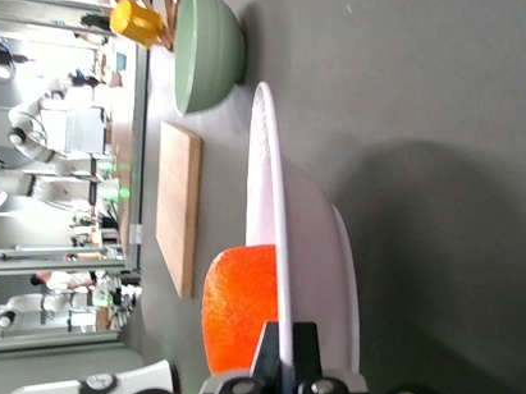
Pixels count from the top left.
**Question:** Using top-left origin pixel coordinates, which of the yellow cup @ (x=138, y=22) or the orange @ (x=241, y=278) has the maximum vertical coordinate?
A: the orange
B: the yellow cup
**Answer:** A

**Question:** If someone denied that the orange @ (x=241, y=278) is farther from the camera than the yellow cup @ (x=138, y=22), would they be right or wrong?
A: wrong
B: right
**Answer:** B

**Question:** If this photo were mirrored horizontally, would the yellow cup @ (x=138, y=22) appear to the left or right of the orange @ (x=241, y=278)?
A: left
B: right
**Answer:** B

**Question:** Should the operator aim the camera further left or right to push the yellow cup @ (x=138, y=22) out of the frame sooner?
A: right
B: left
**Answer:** A

